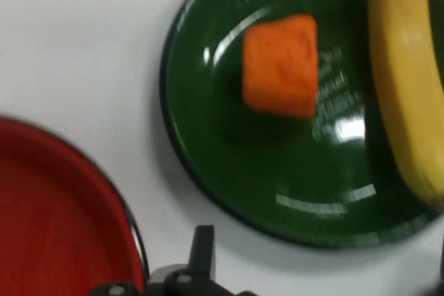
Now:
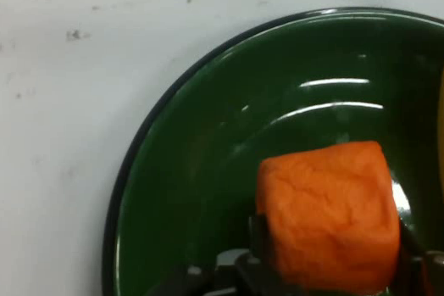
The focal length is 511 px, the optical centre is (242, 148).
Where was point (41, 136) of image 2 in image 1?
[114, 19]
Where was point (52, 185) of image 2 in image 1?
[123, 48]
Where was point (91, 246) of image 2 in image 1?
[149, 84]
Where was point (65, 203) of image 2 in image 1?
[132, 59]
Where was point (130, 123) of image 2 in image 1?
[170, 11]
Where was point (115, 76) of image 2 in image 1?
out of view
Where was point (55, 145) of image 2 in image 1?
[124, 24]
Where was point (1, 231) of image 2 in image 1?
[93, 74]
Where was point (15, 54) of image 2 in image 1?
out of view
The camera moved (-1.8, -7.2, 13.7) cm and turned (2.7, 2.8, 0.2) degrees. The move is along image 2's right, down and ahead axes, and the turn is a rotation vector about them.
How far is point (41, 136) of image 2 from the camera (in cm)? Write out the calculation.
Match in image 1: (114, 19)
Lens distortion: small
Corrected for the turn = (114, 19) rotated by (-2.7, -2.8, -0.2) degrees = (88, 43)
Disparity in y = 43 - 136 = -93 px
Pixels from centre = 43 - 148 = -105 px
Depth = (focal length * move down - pixels from centre * move ahead) / disparity = (511 * (-7.2) - (-105) * 13.7) / (-93) = (-3679.2 - (-1438.5)) / (-93) = -2240.7 / (-93) = 24.1 cm
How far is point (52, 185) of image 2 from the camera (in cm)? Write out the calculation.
Match in image 1: (123, 48)
Lens distortion: small
Corrected for the turn = (123, 48) rotated by (-2.7, -2.8, -0.2) degrees = (97, 72)
Disparity in y = 72 - 185 = -113 px
Pixels from centre = 72 - 148 = -76 px
Depth = (focal length * move down - pixels from centre * move ahead) / disparity = (511 * (-7.2) - (-76) * 13.7) / (-113) = (-3679.2 - (-1041.2)) / (-113) = -2638 / (-113) = 23.3 cm
